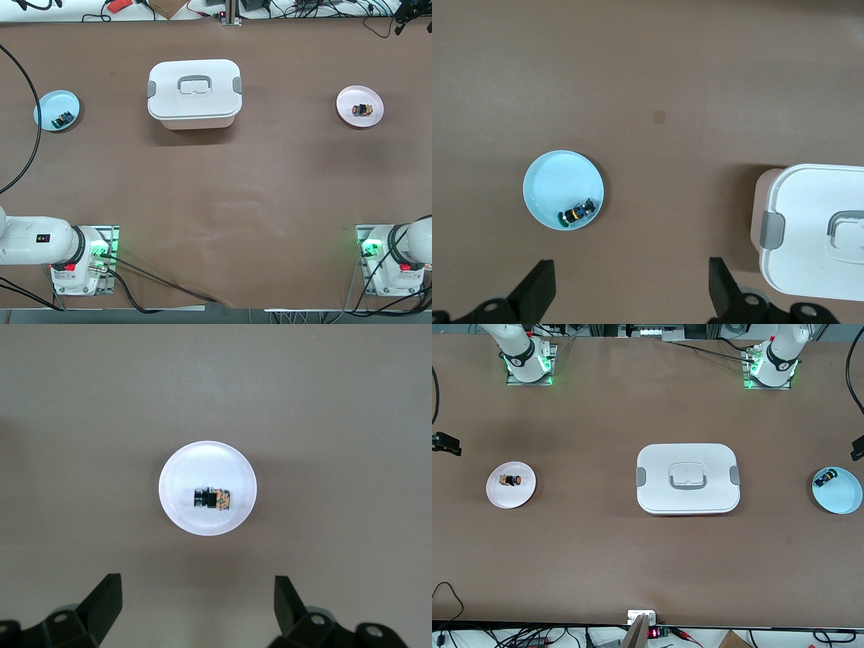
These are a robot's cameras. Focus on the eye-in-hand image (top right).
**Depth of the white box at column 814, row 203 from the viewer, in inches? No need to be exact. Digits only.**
17

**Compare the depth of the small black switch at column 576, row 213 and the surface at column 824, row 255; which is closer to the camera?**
surface at column 824, row 255

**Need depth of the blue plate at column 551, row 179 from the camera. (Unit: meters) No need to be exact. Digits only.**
0.60

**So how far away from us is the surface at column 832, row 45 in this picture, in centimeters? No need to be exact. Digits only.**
56

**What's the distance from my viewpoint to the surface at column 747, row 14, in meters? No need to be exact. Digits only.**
0.56

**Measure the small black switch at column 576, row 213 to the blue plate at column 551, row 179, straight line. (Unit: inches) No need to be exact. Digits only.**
4

